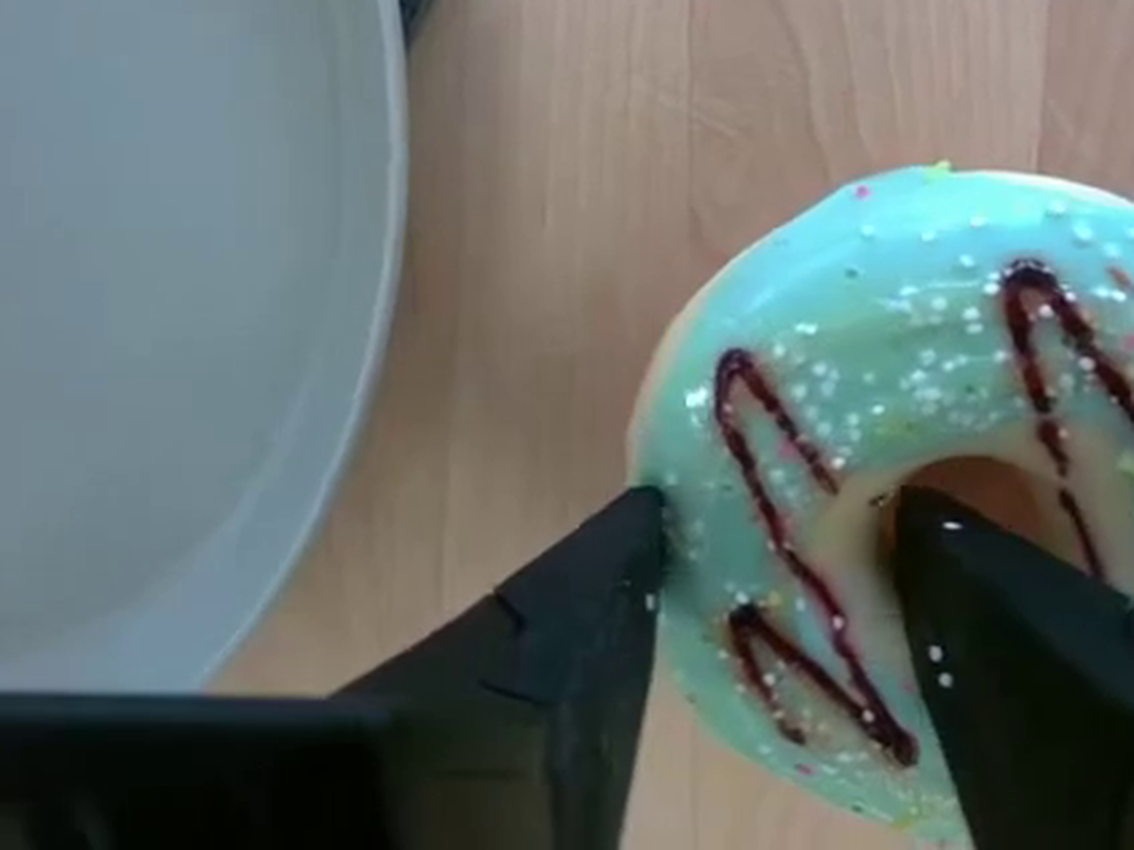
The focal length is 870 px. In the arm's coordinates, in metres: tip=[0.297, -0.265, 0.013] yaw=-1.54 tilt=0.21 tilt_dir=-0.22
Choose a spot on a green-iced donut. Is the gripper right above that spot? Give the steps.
Green-iced donut: pixel (1003, 489)
Spot straight below the gripper: (753, 527)
Gap right in the picture ≈ 0.025 m
Gap up in the picture ≈ 0.009 m
Picture right, in the arm's axes = (cos(yaw), sin(yaw)) = (cos(-1.54), sin(-1.54)) = (0.031, -1.000)
Picture up, in the arm's axes = (-sin(yaw), cos(yaw)) = (1.000, 0.031)
Move = gap right × picture right + gap up × picture up = 0.025 × (0.031, -1.000) + 0.009 × (1.000, 0.031) = (0.010, -0.025) m
Goal = tip + move = (0.297, -0.265) + (0.010, -0.025) = (0.307, -0.290) m
Distance to move = √(0.010² + (-0.025)²) = 0.027 m
Lined up (within 0.02 m)? 0.027 ≥ 0.02, so no
